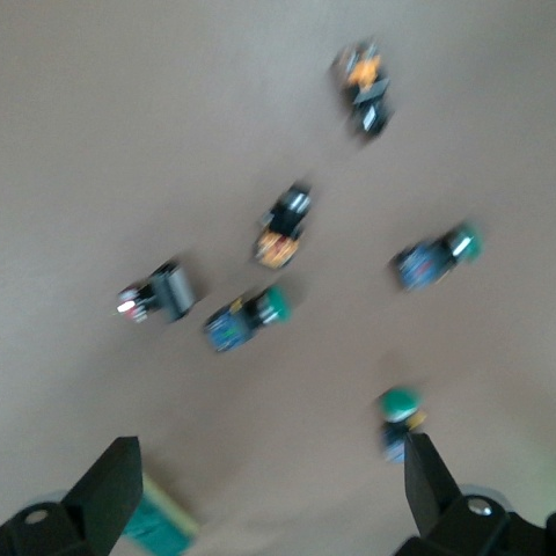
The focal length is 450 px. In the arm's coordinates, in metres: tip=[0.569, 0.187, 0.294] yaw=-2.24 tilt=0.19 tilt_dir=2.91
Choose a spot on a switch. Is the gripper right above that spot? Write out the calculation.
Switch: pixel (155, 522)
Going straight down, the gripper lands at: (264, 261)
Offset right in the picture: about -0.130 m
Offset up in the picture: about -0.290 m
Picture right, in the arm's axes = (cos(yaw), sin(yaw)) = (cos(-2.24), sin(-2.24)) = (-0.620, -0.784)
Picture up, in the arm's axes = (-sin(yaw), cos(yaw)) = (0.784, -0.620)
Move = offset right * picture right + offset up * picture up = -0.130 * (-0.620, -0.784) + (-0.290) * (0.784, -0.620) = (-0.147, 0.282) m
Goal = tip + move = (0.569, 0.187) + (-0.147, 0.282) = (0.422, 0.469) m
Length of the move = sqrt((-0.147)^2 + 0.282^2) = 0.318 m
Lined up (within 0.02 m)? 0.318 >= 0.02, so no
